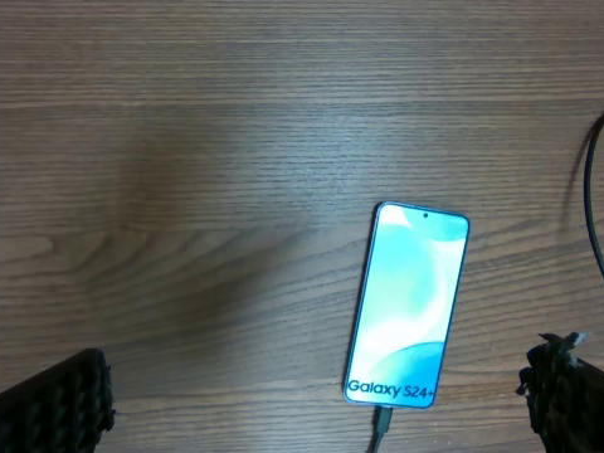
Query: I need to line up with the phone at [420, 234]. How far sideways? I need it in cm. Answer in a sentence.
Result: Taken left-right from the claw, the phone is located 8.6cm to the right.
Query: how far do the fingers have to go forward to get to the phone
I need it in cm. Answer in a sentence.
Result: Projected onto the approach axis, the distance from the fingertips to the phone comes to 20.5cm.
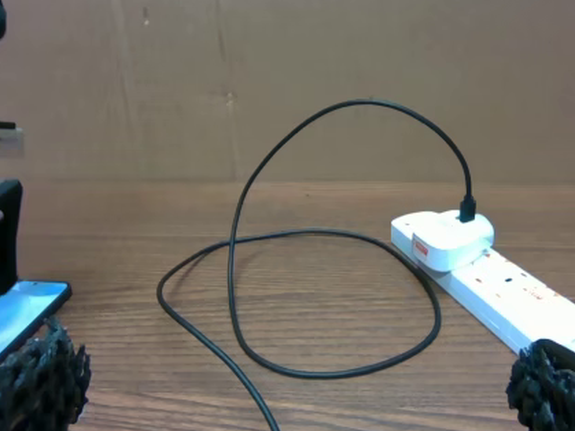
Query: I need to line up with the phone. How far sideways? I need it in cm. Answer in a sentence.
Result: Taken left-right from the claw, the phone is located 26.4cm to the left.
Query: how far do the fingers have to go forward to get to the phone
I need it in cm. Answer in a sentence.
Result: Projected onto the approach axis, the distance from the fingertips to the phone comes to 22.4cm.
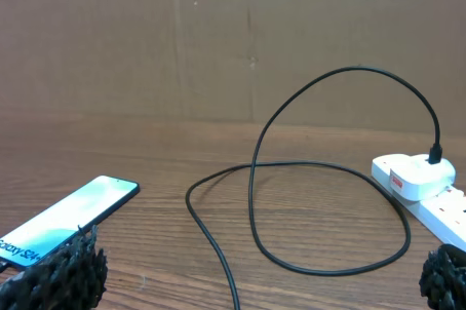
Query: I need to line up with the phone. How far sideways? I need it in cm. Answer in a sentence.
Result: Taken left-right from the claw, the phone is located 23.9cm to the left.
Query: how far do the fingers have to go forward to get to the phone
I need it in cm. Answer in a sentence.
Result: Projected onto the approach axis, the distance from the fingertips to the phone comes to 24.4cm.
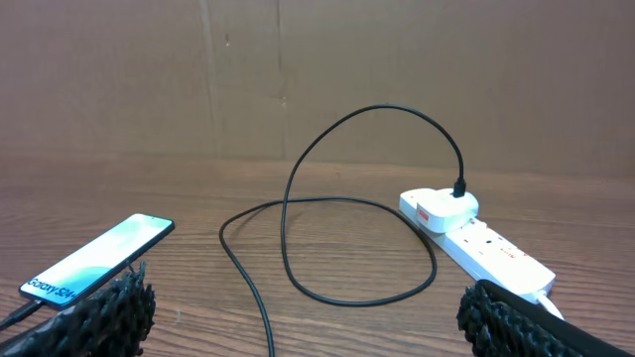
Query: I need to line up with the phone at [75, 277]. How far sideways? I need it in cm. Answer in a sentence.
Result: Taken left-right from the claw, the phone is located 26.4cm to the left.
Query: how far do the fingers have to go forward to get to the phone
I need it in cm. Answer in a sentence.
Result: Projected onto the approach axis, the distance from the fingertips to the phone comes to 20.0cm.
